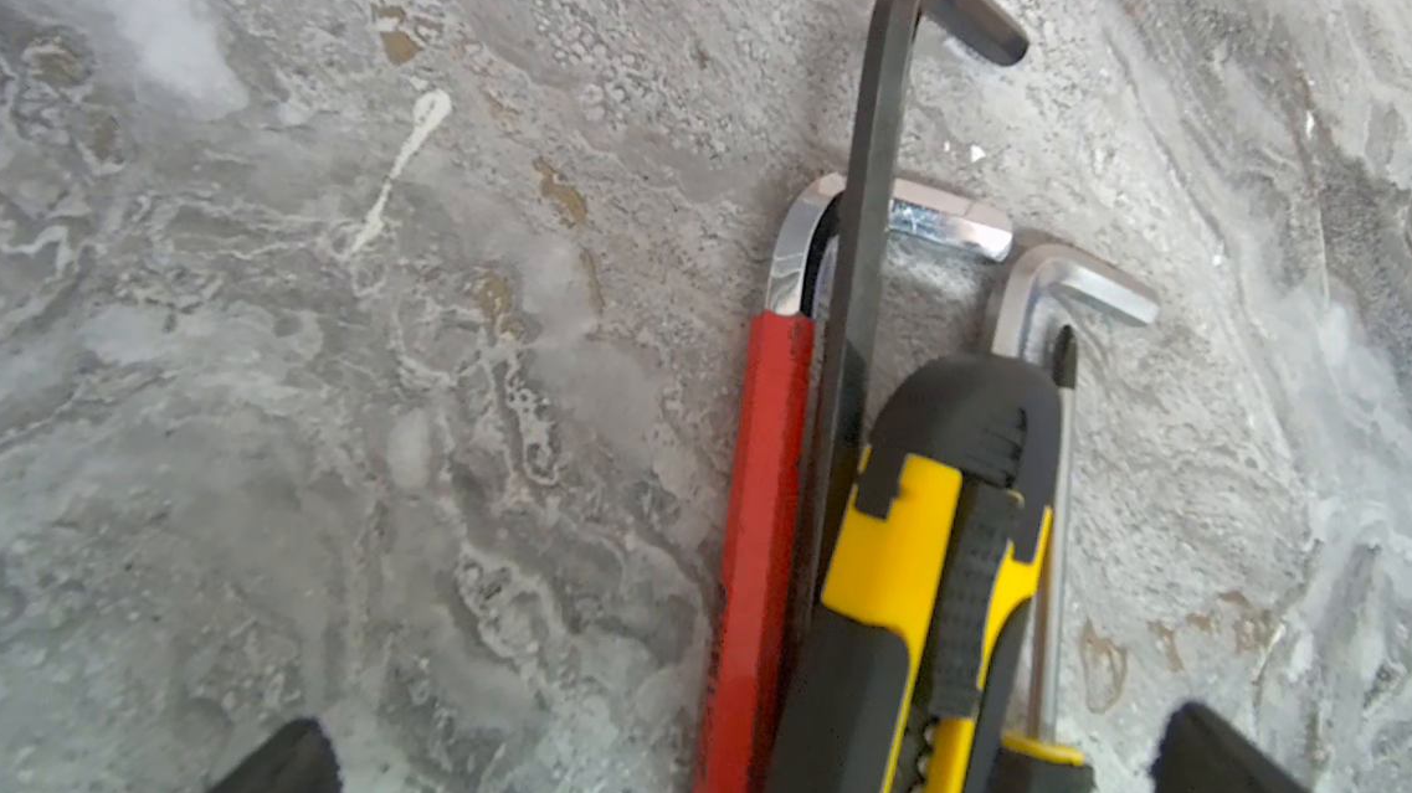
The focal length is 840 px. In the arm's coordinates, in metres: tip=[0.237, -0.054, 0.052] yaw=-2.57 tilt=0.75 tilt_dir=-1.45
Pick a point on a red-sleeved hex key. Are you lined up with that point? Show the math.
Red-sleeved hex key: at (769, 497)
Where the gripper would land if lowered vertically: (628, 668)
Offset right in the picture ~ 0.021 m
Offset up in the picture ~ 0.026 m
Picture right, in the arm's axes = (cos(yaw), sin(yaw)) = (cos(-2.57), sin(-2.57)) = (-0.841, -0.541)
Picture up, in the arm's axes = (-sin(yaw), cos(yaw)) = (0.541, -0.841)
Move = offset right * picture right + offset up * picture up = 0.021 * (-0.841, -0.541) + 0.026 * (0.541, -0.841) = (-0.004, -0.033) m
Goal = tip + move = (0.237, -0.054) + (-0.004, -0.033) = (0.233, -0.087) m
Length of the move = sqrt((-0.004)**2 + (-0.033)**2) = 0.033 m
Lined up (within 0.02 m)? 0.033 >= 0.02, so no
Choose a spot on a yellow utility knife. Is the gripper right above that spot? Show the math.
Yellow utility knife: at (930, 611)
Where the gripper would land if lowered vertically: (628, 668)
Offset right in the picture ~ 0.040 m
Offset up in the picture ~ 0.010 m
Picture right, in the arm's axes = (cos(yaw), sin(yaw)) = (cos(-2.57), sin(-2.57)) = (-0.841, -0.541)
Picture up, in the arm's axes = (-sin(yaw), cos(yaw)) = (0.541, -0.841)
Move = offset right * picture right + offset up * picture up = 0.040 * (-0.841, -0.541) + 0.010 * (0.541, -0.841) = (-0.028, -0.030) m
Goal = tip + move = (0.237, -0.054) + (-0.028, -0.030) = (0.209, -0.084) m
Length of the move = sqrt((-0.028)**2 + (-0.030)**2) = 0.041 m
Lined up (within 0.02 m)? 0.041 >= 0.02, so no
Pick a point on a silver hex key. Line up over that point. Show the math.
Silver hex key: at (1061, 288)
Where the gripper would land if lowered vertically: (628, 668)
Offset right in the picture ~ 0.090 m
Offset up in the picture ~ 0.064 m
Picture right, in the arm's axes = (cos(yaw), sin(yaw)) = (cos(-2.57), sin(-2.57)) = (-0.841, -0.541)
Picture up, in the arm's axes = (-sin(yaw), cos(yaw)) = (0.541, -0.841)
Move = offset right * picture right + offset up * picture up = 0.090 * (-0.841, -0.541) + 0.064 * (0.541, -0.841) = (-0.041, -0.103) m
Goal = tip + move = (0.237, -0.054) + (-0.041, -0.103) = (0.196, -0.157) m
Length of the move = sqrt((-0.041)**2 + (-0.103)**2) = 0.111 m
Lined up to begin with (within 0.02 m)? 0.111 >= 0.02, so no
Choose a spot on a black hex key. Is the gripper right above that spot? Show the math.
Black hex key: at (864, 236)
Where the gripper would land if lowered vertically: (628, 668)
Offset right in the picture ~ 0.036 m
Offset up in the picture ~ 0.066 m
Picture right, in the arm's axes = (cos(yaw), sin(yaw)) = (cos(-2.57), sin(-2.57)) = (-0.841, -0.541)
Picture up, in the arm's axes = (-sin(yaw), cos(yaw)) = (0.541, -0.841)
Move = offset right * picture right + offset up * picture up = 0.036 * (-0.841, -0.541) + 0.066 * (0.541, -0.841) = (0.005, -0.075) m
Goal = tip + move = (0.237, -0.054) + (0.005, -0.075) = (0.242, -0.129) m
Length of the move = sqrt(0.005**2 + (-0.075)**2) = 0.075 m
Lined up (within 0.02 m)? 0.075 >= 0.02, so no
